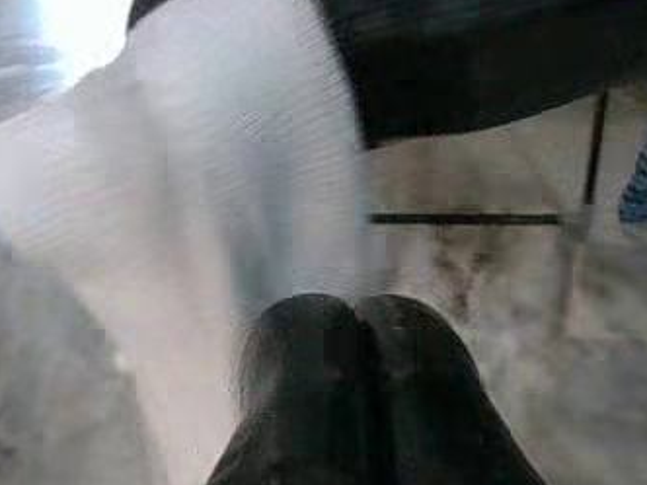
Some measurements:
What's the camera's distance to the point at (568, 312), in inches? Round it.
48 in
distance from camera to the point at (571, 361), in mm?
1149 mm
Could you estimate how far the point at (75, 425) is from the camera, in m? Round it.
1.00 m
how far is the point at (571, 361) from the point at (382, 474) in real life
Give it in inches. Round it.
45 in
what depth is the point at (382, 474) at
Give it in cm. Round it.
6 cm
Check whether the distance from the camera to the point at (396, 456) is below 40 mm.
no
